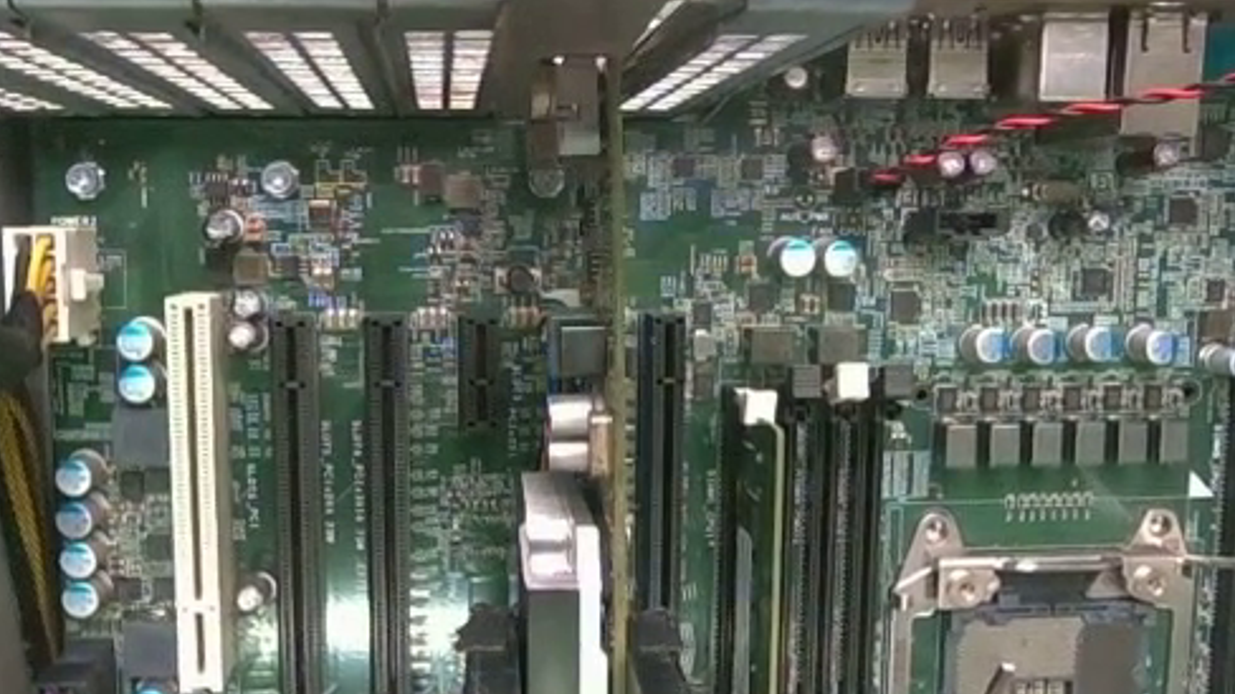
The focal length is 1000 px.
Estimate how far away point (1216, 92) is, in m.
0.23
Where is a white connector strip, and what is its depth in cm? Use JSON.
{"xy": [193, 315], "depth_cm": 20.7}
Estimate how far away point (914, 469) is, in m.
0.23
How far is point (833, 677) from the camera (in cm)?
23.6
